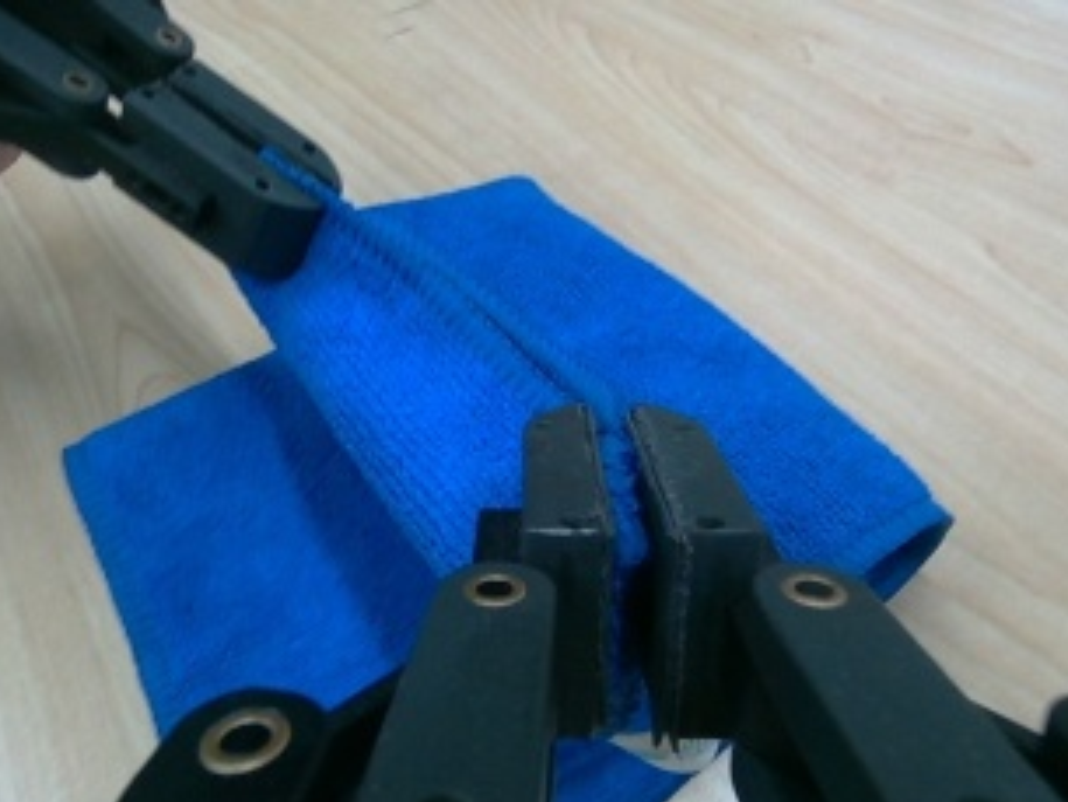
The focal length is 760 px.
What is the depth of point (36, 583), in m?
0.190
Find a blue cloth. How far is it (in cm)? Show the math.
Location: (281, 495)
Edge pixels: (77, 500), (778, 361)
Span in the image = √((778 − 77)² + (500 − 361)²) = 715 px
Real span ≈ 16.8 cm
Distance = focal length × real span ÷ span in the image = 760 × 16.8 ÷ 715 = 17.9 cm
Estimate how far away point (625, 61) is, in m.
0.329
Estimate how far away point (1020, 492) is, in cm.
18.6
